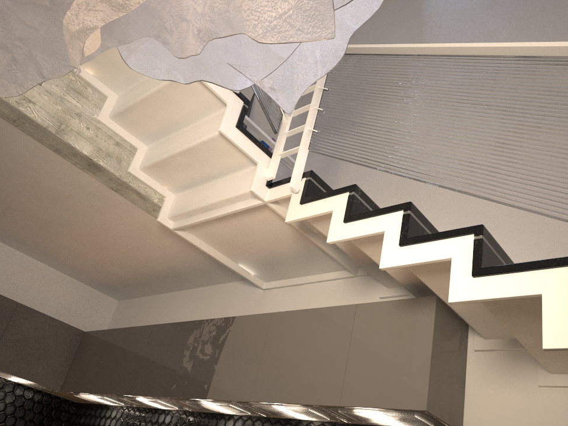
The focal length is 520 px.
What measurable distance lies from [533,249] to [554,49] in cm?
105

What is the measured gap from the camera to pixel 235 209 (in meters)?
2.90

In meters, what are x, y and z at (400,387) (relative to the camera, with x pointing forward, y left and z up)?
(2.26, -0.51, -0.77)

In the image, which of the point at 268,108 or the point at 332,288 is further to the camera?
the point at 332,288

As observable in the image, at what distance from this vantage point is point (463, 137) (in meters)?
2.00

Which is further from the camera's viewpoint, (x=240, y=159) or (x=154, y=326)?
(x=154, y=326)

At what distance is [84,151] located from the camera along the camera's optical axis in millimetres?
2964

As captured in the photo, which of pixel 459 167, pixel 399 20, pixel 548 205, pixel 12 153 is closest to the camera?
pixel 548 205

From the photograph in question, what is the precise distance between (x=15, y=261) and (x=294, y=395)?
3.10 metres

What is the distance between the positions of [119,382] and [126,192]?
1.46m

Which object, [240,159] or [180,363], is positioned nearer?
[240,159]

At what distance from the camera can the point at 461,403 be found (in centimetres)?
237

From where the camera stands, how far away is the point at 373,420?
8.22ft

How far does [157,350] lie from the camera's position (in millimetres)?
3636

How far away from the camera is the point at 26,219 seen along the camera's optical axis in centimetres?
395

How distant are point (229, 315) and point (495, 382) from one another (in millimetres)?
2068

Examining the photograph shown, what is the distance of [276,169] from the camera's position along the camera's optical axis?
2.76 meters

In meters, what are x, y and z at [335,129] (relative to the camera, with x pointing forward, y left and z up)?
(2.58, -0.25, 0.41)

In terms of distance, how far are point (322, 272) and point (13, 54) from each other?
2.81 m

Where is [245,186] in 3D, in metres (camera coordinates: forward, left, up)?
(2.84, 0.21, 0.14)

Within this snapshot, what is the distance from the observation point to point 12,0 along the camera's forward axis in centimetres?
74

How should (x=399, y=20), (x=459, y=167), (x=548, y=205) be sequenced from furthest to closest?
(x=399, y=20) > (x=459, y=167) > (x=548, y=205)

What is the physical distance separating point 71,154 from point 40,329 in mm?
1945
